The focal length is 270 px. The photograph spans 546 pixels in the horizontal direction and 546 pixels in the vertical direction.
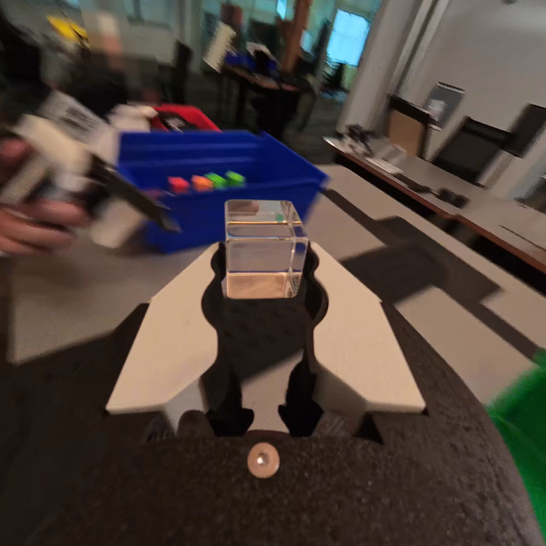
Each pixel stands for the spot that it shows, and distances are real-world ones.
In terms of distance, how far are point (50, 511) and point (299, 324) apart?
280 millimetres

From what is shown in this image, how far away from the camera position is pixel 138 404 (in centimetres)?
6.2

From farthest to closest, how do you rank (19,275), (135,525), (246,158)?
1. (246,158)
2. (19,275)
3. (135,525)

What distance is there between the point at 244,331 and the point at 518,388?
0.243 metres

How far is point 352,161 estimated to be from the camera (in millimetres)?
2150

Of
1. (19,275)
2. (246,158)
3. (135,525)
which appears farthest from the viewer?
(246,158)

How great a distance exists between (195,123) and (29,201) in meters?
1.613

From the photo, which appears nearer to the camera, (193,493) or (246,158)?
(193,493)

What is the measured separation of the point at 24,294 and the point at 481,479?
0.397 metres

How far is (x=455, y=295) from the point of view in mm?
455

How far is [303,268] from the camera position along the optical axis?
12.9 centimetres

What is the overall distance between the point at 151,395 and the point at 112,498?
0.021 metres

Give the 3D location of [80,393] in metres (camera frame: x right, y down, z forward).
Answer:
(-0.046, 0.029, 0.064)

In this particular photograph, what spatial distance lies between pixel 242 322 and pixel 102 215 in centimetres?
16.9

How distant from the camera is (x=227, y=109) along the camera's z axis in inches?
179.48

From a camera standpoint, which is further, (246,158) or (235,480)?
(246,158)

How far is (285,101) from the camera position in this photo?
3.207 m

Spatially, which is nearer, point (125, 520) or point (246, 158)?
point (125, 520)

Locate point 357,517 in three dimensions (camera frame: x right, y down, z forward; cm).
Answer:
(1.3, 3.9, 4.3)

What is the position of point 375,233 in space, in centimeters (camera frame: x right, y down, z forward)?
(20.8, -8.2, 55.6)

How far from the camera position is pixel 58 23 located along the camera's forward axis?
3.658m

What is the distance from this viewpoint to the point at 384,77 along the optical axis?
4.647m

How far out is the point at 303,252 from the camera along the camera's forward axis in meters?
0.122
